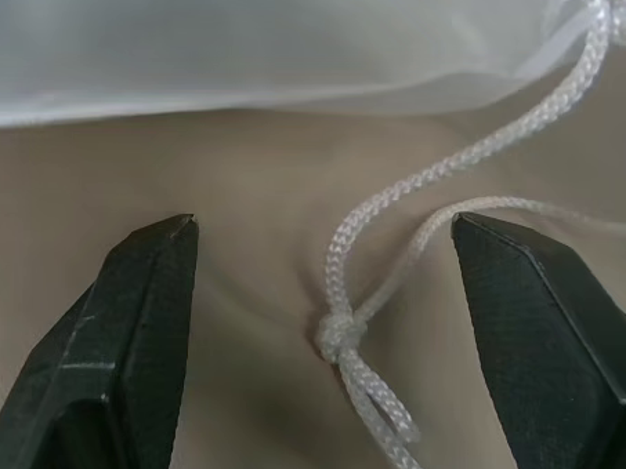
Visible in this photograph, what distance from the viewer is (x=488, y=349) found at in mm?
92

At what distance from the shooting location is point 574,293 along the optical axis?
72 millimetres

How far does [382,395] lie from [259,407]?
23mm

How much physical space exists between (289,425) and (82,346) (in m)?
0.048

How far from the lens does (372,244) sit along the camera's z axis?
11.4cm

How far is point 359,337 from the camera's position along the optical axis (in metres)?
0.110

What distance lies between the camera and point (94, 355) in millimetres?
63

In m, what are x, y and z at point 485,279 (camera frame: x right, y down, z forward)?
(0.028, 0.007, 0.092)

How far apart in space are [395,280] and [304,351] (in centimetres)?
2.4

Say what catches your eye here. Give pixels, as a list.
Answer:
- knotted cord [336,334]

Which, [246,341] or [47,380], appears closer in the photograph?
[47,380]

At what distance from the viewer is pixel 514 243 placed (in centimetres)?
8.1

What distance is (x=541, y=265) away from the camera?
7.6 centimetres

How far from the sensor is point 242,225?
0.108 meters

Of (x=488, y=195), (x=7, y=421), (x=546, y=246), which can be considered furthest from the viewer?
(x=488, y=195)

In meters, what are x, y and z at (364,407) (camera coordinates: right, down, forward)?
(0.009, 0.032, 0.104)

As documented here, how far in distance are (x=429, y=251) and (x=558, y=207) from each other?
33 mm

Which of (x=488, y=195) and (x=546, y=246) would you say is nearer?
(x=546, y=246)
